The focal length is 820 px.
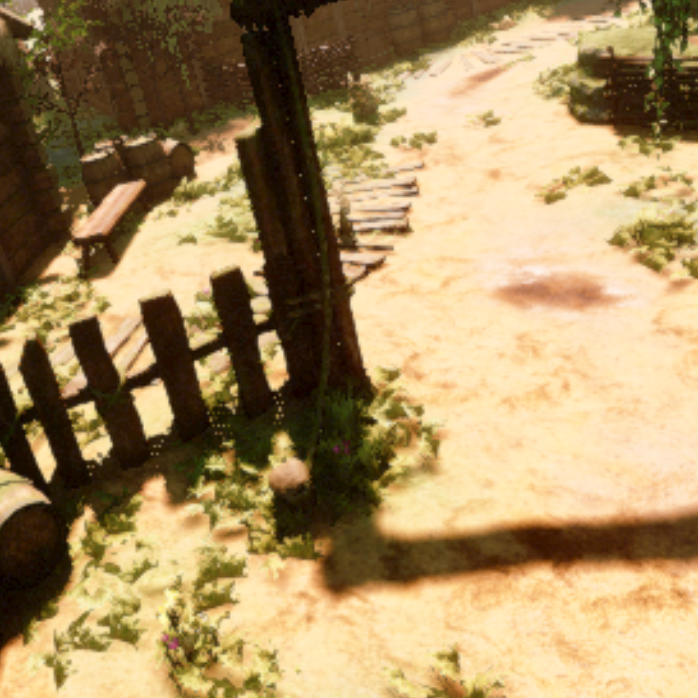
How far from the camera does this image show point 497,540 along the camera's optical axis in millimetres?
5644

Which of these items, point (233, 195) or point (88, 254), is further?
point (233, 195)

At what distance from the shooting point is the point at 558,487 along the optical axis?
6.08 metres

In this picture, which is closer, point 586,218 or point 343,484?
point 343,484

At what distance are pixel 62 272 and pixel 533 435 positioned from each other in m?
7.53

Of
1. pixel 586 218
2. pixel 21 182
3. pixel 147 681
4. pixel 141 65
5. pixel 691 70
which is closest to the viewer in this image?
pixel 147 681

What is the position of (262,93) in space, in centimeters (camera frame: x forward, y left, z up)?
(610, 68, 197)

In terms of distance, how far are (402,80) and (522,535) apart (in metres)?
14.1

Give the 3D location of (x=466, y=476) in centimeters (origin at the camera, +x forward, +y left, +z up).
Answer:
(623, -79, -89)

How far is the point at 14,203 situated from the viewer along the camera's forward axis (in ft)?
38.1

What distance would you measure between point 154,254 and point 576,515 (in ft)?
23.3

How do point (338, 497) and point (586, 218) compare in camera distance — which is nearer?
point (338, 497)

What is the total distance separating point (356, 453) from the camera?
258 inches

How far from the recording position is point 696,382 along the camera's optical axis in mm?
6823

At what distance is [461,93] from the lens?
15.8 metres

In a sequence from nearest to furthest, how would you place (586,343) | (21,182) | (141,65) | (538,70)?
(586,343)
(21,182)
(538,70)
(141,65)

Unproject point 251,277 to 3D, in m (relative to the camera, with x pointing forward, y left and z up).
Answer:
(10.10, 1.24, 0.91)

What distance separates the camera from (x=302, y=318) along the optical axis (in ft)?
22.9

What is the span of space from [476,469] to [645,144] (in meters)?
6.56

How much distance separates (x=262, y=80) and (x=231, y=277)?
1.59 meters

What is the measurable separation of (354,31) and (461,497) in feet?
57.7

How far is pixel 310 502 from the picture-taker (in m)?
5.93

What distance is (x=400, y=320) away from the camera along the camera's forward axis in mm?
8403
